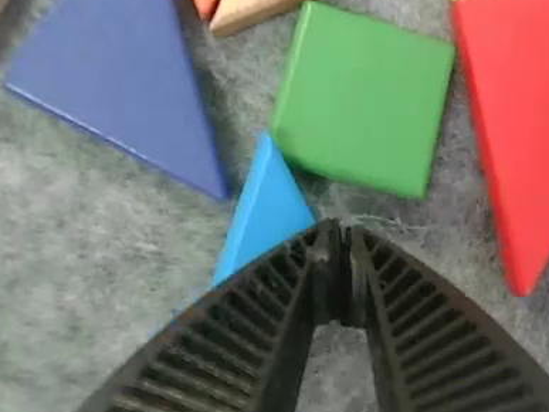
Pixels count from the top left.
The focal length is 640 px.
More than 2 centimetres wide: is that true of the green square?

yes

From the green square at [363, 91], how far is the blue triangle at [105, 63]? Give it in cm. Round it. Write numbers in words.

five centimetres

